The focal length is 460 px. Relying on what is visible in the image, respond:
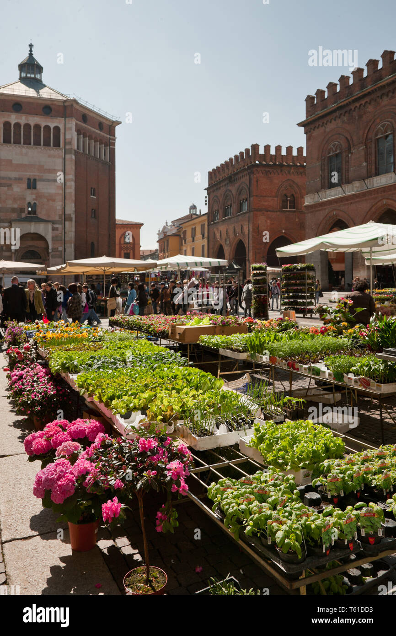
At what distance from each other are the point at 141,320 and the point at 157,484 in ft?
28.1

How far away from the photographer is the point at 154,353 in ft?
21.2

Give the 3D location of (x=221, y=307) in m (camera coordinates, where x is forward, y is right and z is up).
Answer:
(19.98, 1.03, 0.47)

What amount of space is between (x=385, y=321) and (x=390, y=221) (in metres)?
25.4

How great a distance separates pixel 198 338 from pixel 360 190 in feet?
73.7

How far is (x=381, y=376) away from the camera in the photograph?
16.5ft

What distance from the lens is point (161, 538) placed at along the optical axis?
373 cm

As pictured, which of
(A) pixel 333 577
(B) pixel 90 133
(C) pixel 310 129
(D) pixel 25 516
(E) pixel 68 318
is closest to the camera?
(A) pixel 333 577

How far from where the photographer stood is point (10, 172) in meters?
36.6

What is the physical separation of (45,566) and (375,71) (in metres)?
30.6

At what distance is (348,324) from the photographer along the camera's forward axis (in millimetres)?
7875

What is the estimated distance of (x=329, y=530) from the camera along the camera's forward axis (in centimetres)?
238

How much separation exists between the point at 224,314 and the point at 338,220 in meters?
14.8

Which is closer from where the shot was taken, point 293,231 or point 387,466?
point 387,466

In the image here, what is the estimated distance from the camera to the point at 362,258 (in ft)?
88.6

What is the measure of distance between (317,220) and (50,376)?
27771mm

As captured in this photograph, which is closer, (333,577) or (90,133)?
(333,577)

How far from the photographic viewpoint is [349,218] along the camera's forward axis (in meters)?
28.6

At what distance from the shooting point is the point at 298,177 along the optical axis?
42.8 meters

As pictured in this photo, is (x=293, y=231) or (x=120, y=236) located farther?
(x=120, y=236)

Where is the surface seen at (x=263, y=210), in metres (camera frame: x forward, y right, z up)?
(42.19, 6.04, 9.98)

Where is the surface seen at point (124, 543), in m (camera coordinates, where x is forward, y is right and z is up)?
(3.61, -0.58, -1.79)

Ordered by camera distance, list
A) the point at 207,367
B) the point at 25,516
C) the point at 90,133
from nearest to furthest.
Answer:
1. the point at 25,516
2. the point at 207,367
3. the point at 90,133
